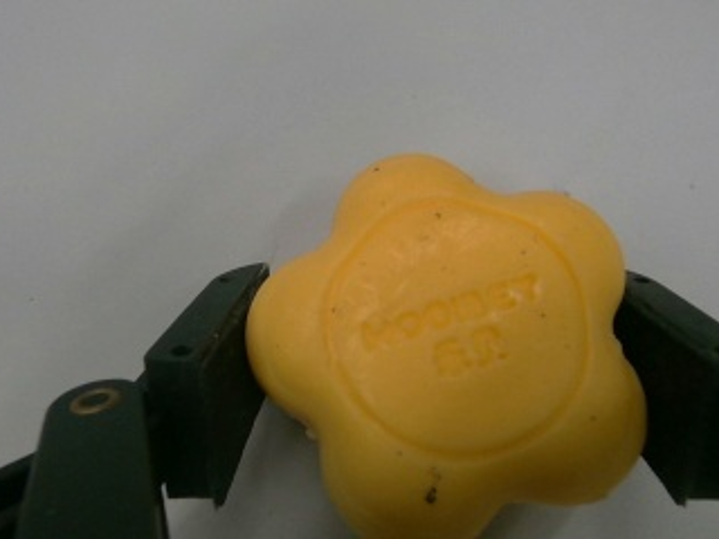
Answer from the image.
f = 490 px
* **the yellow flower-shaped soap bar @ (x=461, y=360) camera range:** 65 mm
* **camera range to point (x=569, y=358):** 66 mm
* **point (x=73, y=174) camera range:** 123 mm
